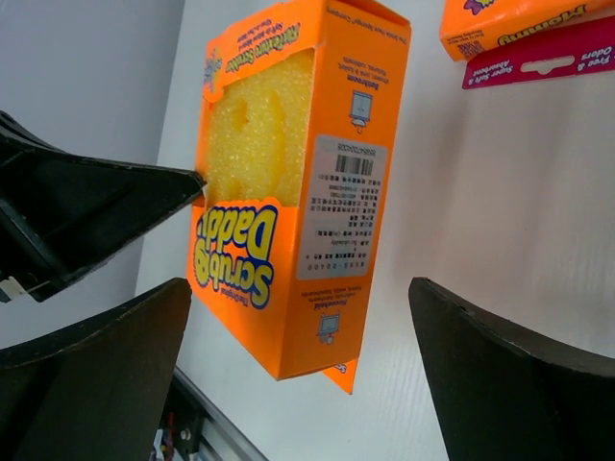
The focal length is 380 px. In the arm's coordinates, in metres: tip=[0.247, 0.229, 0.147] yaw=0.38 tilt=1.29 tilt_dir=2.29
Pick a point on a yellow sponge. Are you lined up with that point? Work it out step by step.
Yellow sponge: at (255, 154)
Going straight down, the gripper lands at: (297, 284)
Error right in the image ≈ -0.004 m
Error up in the image ≈ 0.051 m
Image right, in the arm's axes = (cos(yaw), sin(yaw)) = (cos(0.38), sin(0.38)) = (0.929, 0.371)
Image up, in the arm's axes = (-sin(yaw), cos(yaw)) = (-0.371, 0.929)
Move = error right · image right + error up · image up = -0.004 · (0.929, 0.371) + 0.051 · (-0.371, 0.929) = (-0.023, 0.046) m
Target = tip + move = (0.247, 0.229) + (-0.023, 0.046) = (0.224, 0.275) m
Distance to move = √((-0.023)² + 0.046²) = 0.051 m
Lined up (within 0.02 m)? 0.051 ≥ 0.02, so no
